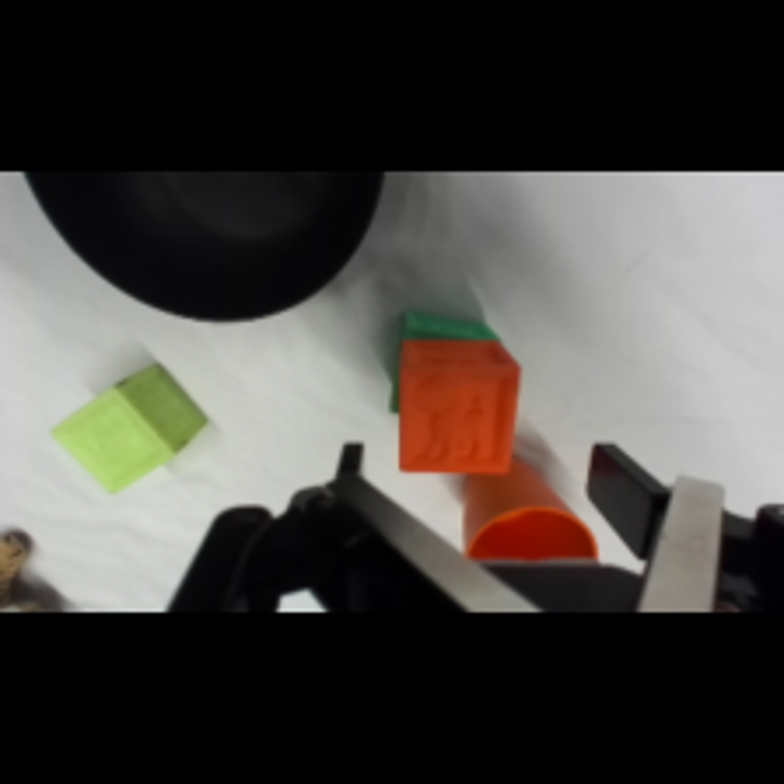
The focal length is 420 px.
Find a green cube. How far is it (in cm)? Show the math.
Location: (134, 428)
Opposite edges: (106, 395), (159, 465)
Span in the image = √((159 - 106)² + (465 - 395)²) = 88 px
Actual span ≈ 5.2 cm
Distance = focal length × actual span / span in the image = 420 × 5.2 / 88 = 24.8 cm
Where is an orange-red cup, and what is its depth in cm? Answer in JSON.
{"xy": [519, 509], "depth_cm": 23.8}
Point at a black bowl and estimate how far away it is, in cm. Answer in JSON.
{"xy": [211, 246], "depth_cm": 26.5}
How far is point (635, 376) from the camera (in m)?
0.30
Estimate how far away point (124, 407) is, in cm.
25.5
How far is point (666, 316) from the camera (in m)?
0.28
